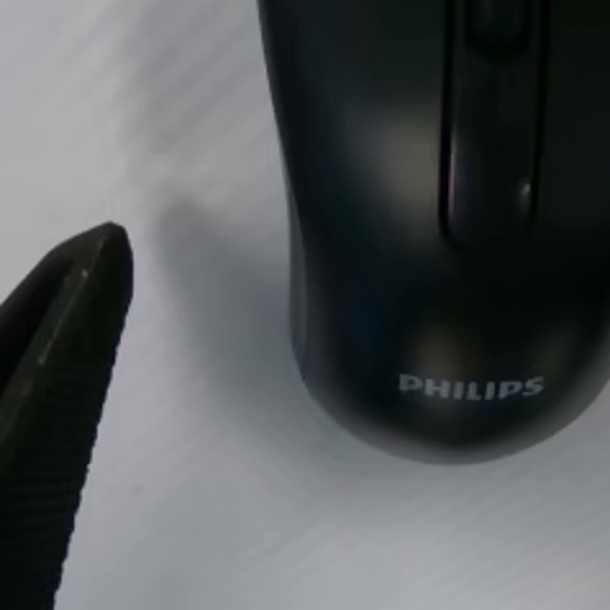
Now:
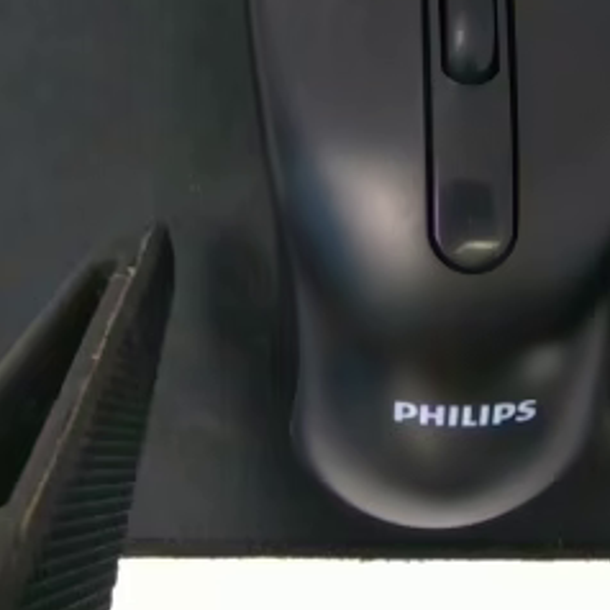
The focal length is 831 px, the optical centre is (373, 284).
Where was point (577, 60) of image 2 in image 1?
moved
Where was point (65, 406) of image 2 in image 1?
on the gripper
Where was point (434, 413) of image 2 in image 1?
moved
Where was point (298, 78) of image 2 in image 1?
moved
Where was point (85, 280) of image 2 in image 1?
on the gripper
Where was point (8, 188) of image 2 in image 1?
out of view
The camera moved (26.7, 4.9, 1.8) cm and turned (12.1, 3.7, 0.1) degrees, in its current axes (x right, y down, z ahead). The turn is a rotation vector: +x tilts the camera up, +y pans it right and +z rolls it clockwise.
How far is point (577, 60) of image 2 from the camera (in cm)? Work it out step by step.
Same point in image 1: it moved, so can't triangulate
Depth by eye ≈ 10.3 cm
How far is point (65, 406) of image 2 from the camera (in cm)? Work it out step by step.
Same point in image 1: it moves with the camera, so can't triangulate
Depth by eye ≈ 8.8 cm
